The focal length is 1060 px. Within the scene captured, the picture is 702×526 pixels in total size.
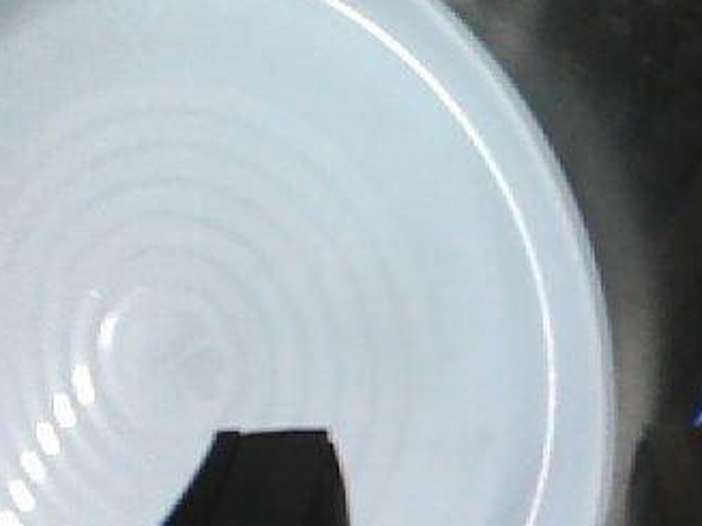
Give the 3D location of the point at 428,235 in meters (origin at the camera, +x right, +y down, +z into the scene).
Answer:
(0.015, -0.005, 0.202)

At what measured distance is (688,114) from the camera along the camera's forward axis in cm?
18.2

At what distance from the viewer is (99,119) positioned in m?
0.227

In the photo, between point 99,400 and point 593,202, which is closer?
point 593,202

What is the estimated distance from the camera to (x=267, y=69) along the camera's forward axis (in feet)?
0.688

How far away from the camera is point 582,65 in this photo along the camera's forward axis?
0.617 ft

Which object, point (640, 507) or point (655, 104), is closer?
point (640, 507)

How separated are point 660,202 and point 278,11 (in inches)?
3.24

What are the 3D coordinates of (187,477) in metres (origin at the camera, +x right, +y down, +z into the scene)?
(-0.033, 0.044, 0.226)

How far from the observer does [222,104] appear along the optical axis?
214mm

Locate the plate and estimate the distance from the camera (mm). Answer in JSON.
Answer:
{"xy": [170, 293], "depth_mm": 226}

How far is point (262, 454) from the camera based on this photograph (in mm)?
105

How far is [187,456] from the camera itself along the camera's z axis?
226 mm

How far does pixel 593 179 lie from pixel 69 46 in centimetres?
11.4

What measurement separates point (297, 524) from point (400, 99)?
0.397ft

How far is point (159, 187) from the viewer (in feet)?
0.731

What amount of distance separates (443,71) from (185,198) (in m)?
0.060
